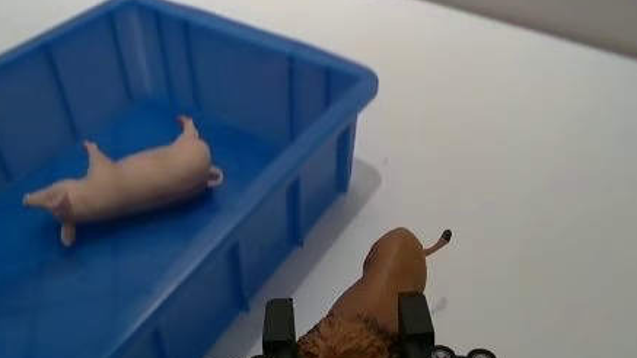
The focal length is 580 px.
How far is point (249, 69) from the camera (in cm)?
32.2
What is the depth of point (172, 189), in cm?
28.8
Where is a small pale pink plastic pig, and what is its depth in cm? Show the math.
Pixel: (168, 175)
Endpoints: (42, 207), (206, 144)
Size in the image = √((206 − 42)² + (207 − 144)²) = 176 px
Physical size ≈ 8.4 cm
Depth = focal length × physical size / size in the image = 580 × 8.4 / 176 = 27.7 cm
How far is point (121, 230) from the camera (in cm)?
29.2
